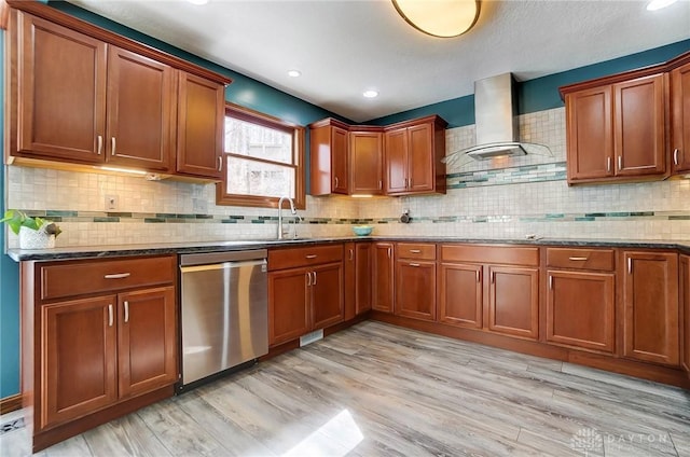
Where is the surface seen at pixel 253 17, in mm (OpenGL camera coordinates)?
(-643, 1488, -2264)

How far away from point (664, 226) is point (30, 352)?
14.5 ft

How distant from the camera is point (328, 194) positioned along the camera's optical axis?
12.6 feet

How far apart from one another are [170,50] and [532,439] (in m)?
3.63

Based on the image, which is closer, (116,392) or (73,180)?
(116,392)

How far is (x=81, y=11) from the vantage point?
2.17m

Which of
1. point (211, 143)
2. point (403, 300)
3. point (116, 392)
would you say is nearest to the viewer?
point (116, 392)

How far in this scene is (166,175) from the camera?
2324 mm

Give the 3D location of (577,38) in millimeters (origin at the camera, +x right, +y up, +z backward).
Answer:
(1844, 1510, -2545)

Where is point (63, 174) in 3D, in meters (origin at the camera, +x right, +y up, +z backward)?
(-1.84, 0.35, -2.09)

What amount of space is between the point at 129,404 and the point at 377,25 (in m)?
2.99

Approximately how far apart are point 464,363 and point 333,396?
1.15 m

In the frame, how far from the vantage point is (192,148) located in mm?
2418

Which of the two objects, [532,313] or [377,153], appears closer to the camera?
[532,313]

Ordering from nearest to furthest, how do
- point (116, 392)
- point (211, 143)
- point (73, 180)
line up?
point (116, 392)
point (73, 180)
point (211, 143)

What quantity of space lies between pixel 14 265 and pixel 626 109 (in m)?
4.46

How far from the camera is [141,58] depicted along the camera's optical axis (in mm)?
2137

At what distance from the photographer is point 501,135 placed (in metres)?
3.19

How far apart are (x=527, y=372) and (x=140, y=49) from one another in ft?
11.7

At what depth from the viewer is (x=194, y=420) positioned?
181cm

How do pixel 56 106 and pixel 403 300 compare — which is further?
pixel 403 300

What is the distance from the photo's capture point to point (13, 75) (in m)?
1.71

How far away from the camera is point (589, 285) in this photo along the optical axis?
2.51 metres
